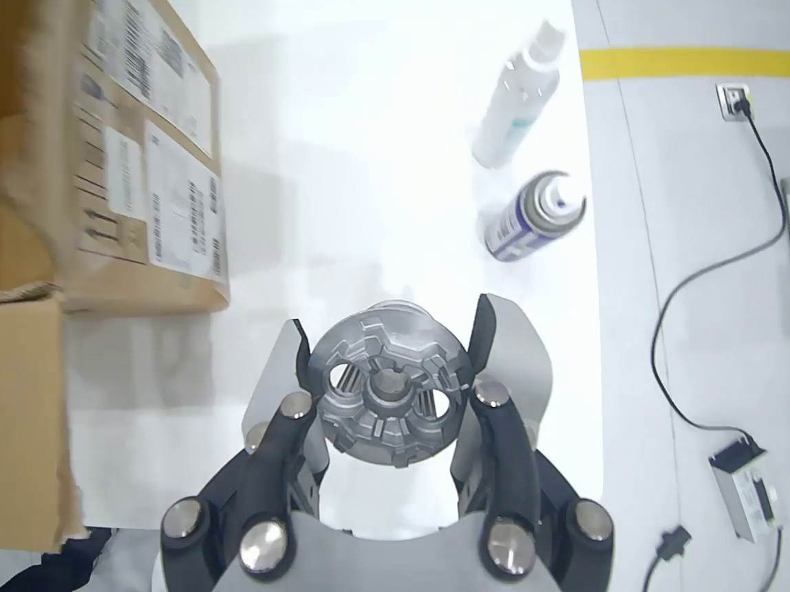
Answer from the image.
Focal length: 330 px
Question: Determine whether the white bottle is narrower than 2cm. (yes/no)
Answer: no

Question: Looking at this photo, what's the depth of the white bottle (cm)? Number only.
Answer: 21.9

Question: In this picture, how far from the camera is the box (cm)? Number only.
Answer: 21.5

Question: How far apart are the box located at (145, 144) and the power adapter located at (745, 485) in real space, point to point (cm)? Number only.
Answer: 130.7

